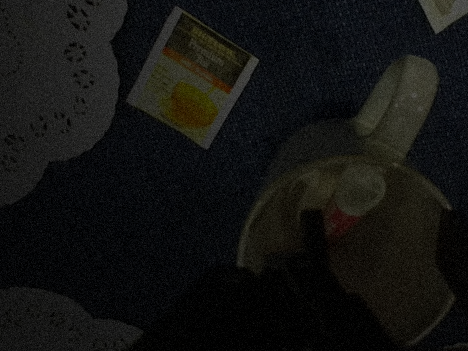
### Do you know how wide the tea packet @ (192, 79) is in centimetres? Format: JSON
{"answer_cm": 5.7}

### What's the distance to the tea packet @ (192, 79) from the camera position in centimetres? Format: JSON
{"answer_cm": 28.4}

